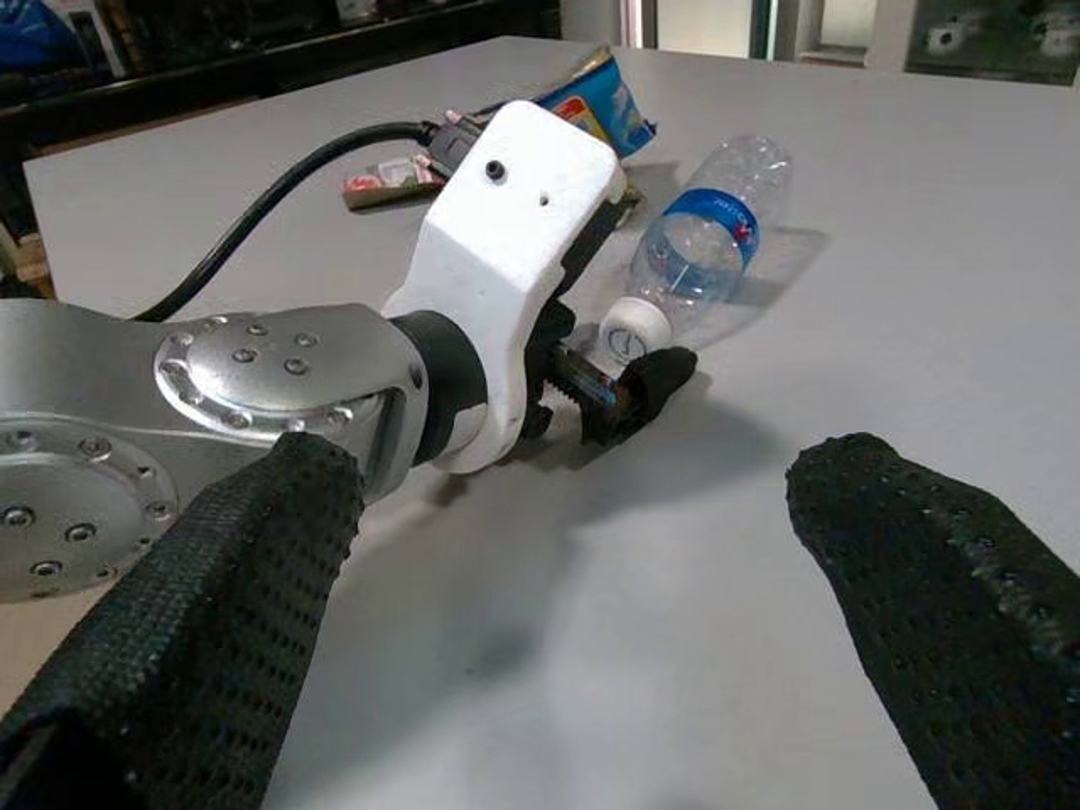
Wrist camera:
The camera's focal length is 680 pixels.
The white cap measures 2.8 cm across.
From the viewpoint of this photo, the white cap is 29.1 cm away.
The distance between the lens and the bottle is 33.0 cm.
